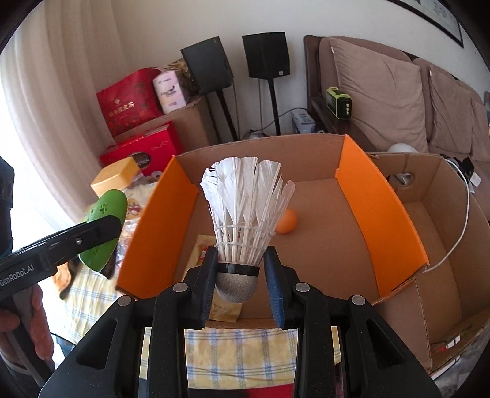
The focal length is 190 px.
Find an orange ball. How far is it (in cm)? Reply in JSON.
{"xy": [286, 224], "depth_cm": 24.6}
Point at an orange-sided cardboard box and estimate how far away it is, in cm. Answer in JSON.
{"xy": [354, 241], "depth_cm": 22.9}
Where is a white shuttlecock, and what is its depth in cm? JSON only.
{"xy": [245, 194], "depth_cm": 10.9}
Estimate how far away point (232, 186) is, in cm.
10.9
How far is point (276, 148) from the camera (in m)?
0.297
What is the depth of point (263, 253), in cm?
11.6
